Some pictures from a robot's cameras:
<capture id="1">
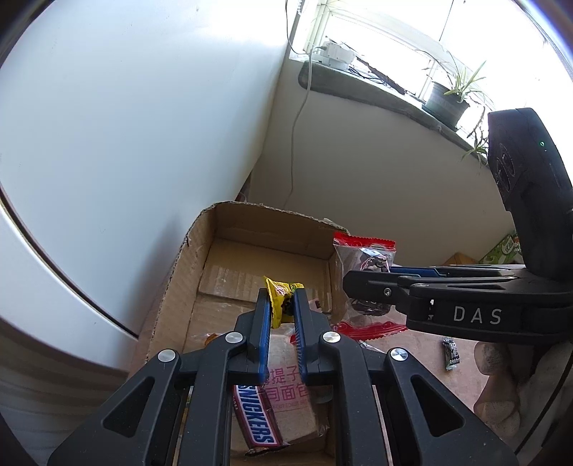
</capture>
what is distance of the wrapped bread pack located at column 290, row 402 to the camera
About 13.7 centimetres
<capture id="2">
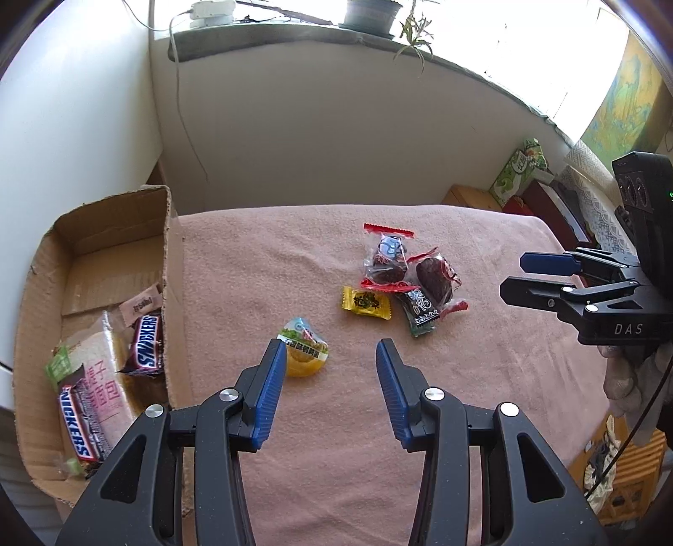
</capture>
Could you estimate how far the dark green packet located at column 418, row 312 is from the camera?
About 22.0 centimetres
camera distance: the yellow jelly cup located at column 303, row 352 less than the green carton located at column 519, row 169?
Yes
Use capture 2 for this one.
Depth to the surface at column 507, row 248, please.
About 31.3 centimetres
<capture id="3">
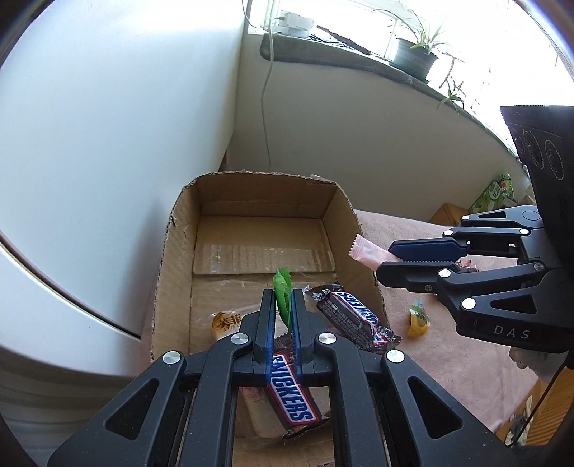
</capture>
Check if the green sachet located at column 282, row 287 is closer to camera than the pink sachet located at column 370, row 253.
Yes
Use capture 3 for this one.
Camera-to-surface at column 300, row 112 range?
About 56.9 centimetres
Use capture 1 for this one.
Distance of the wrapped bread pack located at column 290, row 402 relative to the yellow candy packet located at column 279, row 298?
About 9.9 centimetres
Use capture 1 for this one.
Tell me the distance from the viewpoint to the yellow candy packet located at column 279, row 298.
About 11.3 centimetres
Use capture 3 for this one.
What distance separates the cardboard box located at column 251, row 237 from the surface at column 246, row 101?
About 49.4 centimetres
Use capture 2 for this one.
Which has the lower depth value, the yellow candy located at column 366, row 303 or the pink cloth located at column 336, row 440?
The pink cloth
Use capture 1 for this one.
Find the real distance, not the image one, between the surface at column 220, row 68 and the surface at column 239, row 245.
About 21.7 centimetres
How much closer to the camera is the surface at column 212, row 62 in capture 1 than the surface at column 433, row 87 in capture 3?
29.0 centimetres
